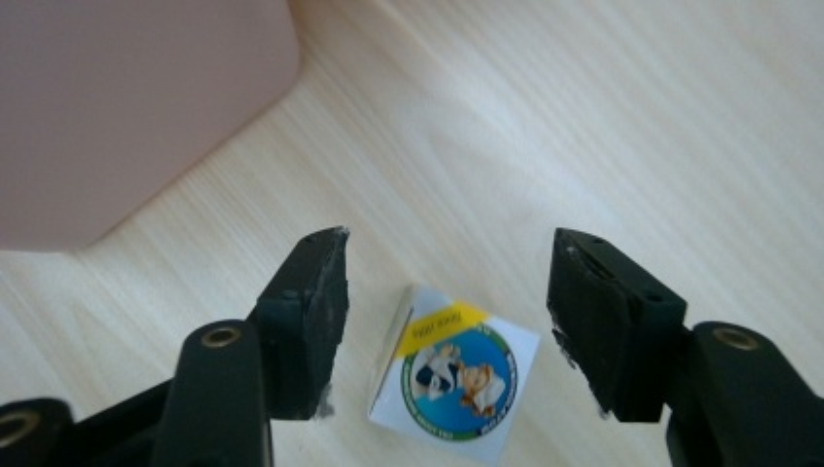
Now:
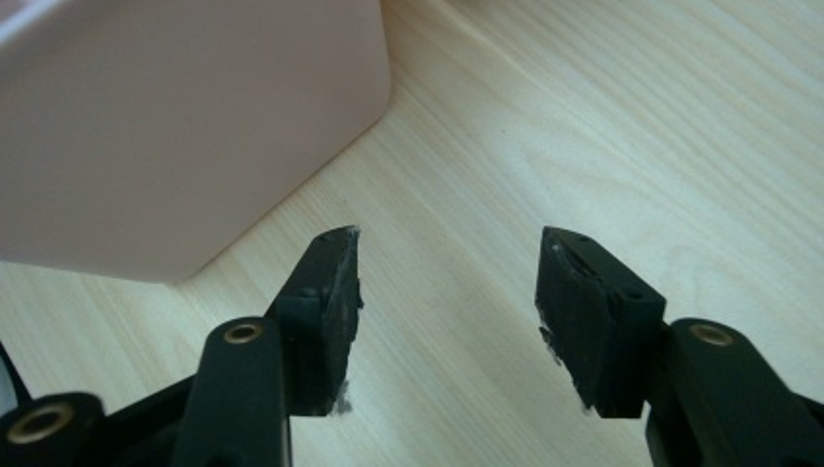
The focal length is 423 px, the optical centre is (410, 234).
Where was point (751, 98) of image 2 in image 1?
[627, 93]
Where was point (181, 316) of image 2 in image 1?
[81, 284]
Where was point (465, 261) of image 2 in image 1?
[367, 234]
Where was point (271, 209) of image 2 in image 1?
[174, 178]
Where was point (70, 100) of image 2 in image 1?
out of view
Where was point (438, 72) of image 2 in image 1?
[348, 45]
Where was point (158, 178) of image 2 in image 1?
[38, 156]
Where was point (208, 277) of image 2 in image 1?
[109, 245]
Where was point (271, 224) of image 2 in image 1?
[174, 193]
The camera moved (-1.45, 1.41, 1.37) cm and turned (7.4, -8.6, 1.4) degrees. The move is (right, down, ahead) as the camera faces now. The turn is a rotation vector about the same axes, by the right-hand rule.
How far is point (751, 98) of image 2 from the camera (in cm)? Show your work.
In image 1: (627, 93)
Lens distortion: small
With the camera's turn undone = (627, 93) rotated by (-7.4, 8.6, -1.4) degrees = (701, 135)
Disparity in x = 701 - 751 = -50 px
Pixels from centre = 701 - 410 = 291 px
Depth = (focal length * move right - pixels from centre * move ahead) / disparity = (423 * (-1.45) - 291 * 1.37) / (-50) = (-613.35 - 398.67) / (-50) = -1012.02 / (-50) = 20.2 cm
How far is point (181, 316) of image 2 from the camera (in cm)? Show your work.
In image 1: (81, 284)
Lens distortion: small
With the camera's turn undone = (81, 284) rotated by (-7.4, 8.6, -1.4) degrees = (169, 340)
Disparity in y = 340 - 316 = 24 px
Pixels from centre = 340 - 234 = 106 px
Depth = (focal length * move down - pixels from centre * move ahead) / disparity = (423 * 1.41 - 106 * 1.37) / 24 = (596.43 - 145.22) / 24 = 451.21 / 24 = 18.8 cm
